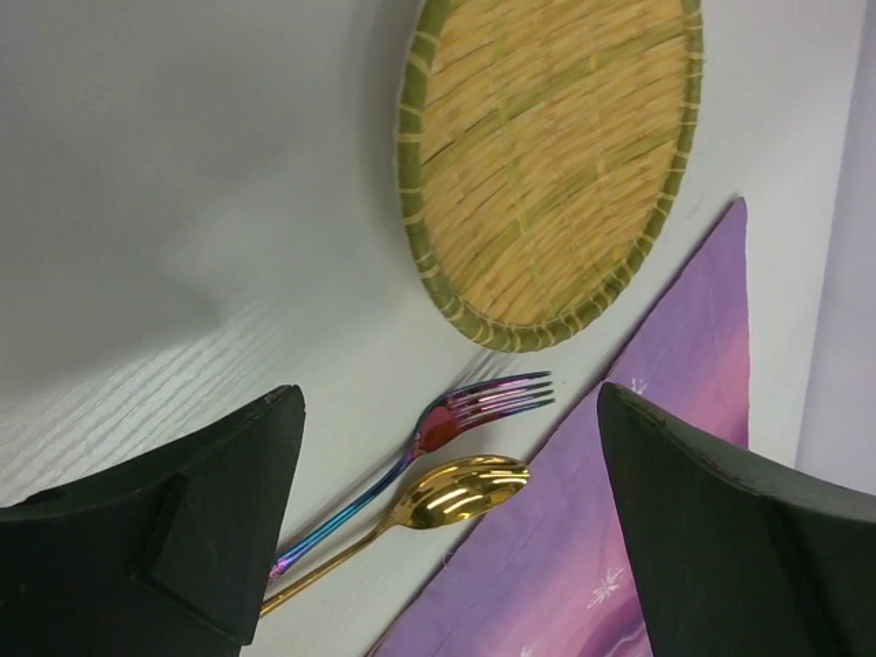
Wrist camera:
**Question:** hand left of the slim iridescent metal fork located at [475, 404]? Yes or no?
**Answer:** yes

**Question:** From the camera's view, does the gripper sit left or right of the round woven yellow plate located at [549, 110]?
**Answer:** left

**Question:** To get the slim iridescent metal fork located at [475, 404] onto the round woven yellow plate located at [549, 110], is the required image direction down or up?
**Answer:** up

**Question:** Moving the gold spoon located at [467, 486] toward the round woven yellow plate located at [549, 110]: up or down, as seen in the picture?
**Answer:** up

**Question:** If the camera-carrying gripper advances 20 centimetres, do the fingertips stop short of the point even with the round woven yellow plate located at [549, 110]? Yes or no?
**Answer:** no

